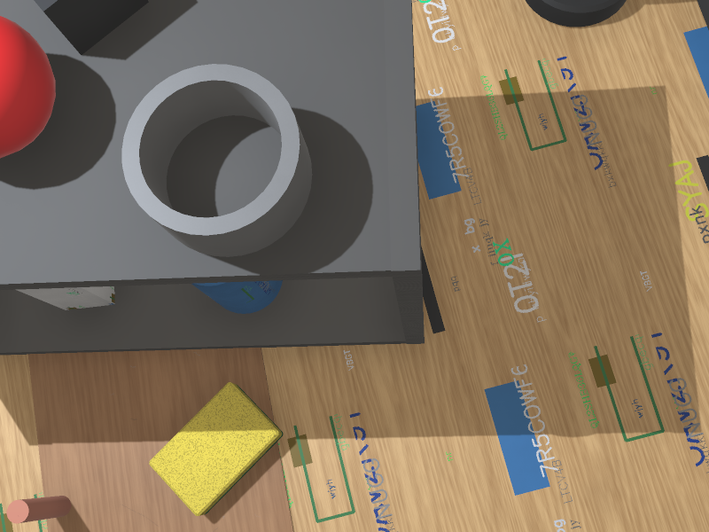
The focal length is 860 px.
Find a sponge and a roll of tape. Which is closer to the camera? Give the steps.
Sponge: pixel (215, 449), depth ≈ 74.0 cm
Roll of tape: pixel (191, 110), depth ≈ 48.5 cm
Depths: 48.5 < 74.0
Closer to the camera: roll of tape
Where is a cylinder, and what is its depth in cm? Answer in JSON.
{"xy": [38, 509], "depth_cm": 70.3}
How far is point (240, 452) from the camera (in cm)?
73.8
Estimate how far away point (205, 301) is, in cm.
78.2
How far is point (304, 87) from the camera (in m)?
0.504
